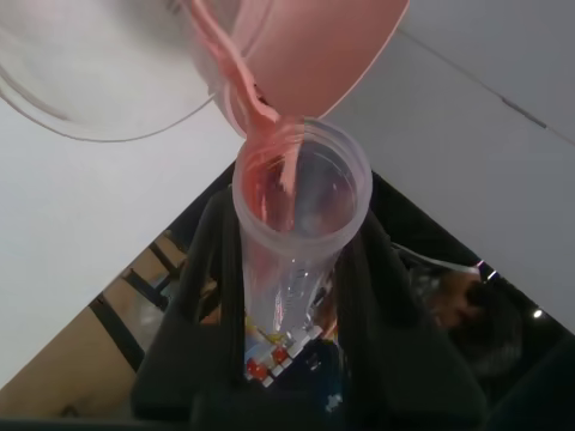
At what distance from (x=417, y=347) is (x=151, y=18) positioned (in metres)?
0.21

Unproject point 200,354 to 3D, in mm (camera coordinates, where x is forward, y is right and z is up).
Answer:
(74, -17, -27)

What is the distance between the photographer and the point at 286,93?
266 mm

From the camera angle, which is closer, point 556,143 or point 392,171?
point 556,143

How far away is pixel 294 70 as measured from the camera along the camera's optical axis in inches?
10.63

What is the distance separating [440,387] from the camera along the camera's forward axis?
0.07 metres

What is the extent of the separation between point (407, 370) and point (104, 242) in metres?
0.30

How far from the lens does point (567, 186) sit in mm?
401

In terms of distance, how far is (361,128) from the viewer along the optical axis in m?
0.66

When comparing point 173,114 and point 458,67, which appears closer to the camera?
point 173,114

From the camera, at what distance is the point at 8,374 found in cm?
35.2

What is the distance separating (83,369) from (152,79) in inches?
97.84

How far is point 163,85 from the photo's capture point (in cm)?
24.4

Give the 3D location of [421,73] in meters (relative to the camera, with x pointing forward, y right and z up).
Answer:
(0.434, 0.143, 0.153)

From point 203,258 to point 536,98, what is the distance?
1.164 feet

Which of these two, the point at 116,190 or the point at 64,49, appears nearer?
the point at 64,49

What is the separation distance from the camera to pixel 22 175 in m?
0.21
